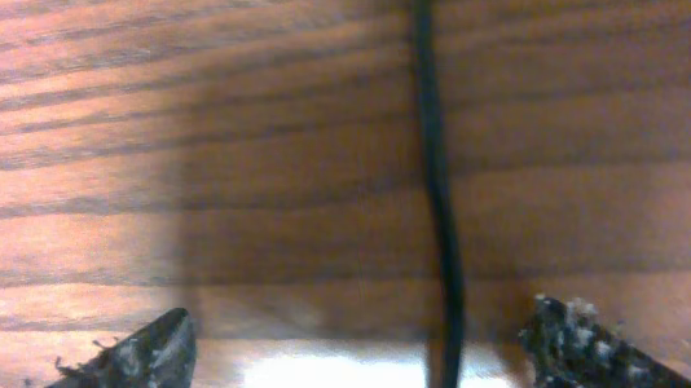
Question: is the camera less than 2 inches away from the spot at pixel (188, 109)
Yes or no?
Answer: No

Question: How far is the spot at pixel (601, 274) from me, looking through this camera?
Answer: ~4 inches

Question: Tell me if the spot at pixel (189, 248) is beyond 9 inches from the camera. Yes or no?
Answer: No

Question: So is the spot at pixel (223, 25) further from the camera than 9 inches, would you say? Yes or no?
Answer: No

Question: So how far away from us is the spot at pixel (106, 348) in this picture?
Answer: ~4 inches

Question: Give the depth of the spot at pixel (109, 317) relative to the camera.
Answer: ~4 inches

Question: is the camera less than 5.9 inches away from the spot at pixel (636, 70)
Yes or no?
Answer: Yes

